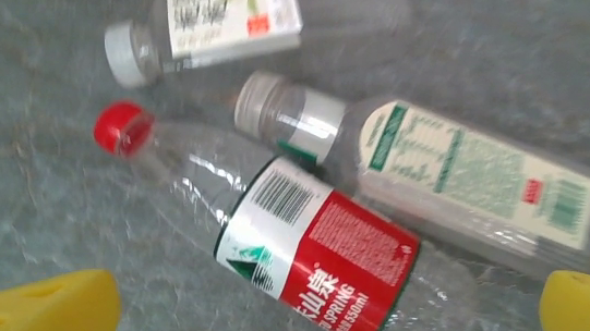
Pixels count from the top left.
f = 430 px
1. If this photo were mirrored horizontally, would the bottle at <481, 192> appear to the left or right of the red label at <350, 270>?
left
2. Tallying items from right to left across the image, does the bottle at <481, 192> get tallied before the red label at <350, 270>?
yes
